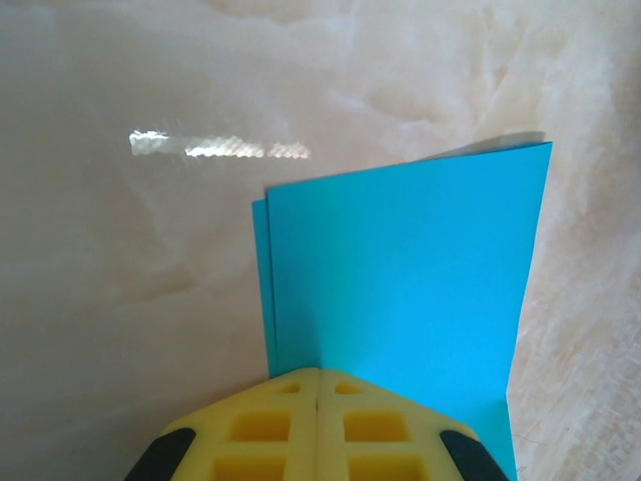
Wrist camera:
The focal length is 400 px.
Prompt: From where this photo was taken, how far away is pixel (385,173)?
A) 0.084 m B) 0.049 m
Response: A)

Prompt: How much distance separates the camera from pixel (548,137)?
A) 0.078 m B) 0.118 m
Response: B)

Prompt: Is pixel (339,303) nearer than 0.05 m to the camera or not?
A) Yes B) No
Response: B)

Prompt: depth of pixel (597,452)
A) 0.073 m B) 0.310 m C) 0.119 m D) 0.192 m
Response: B)

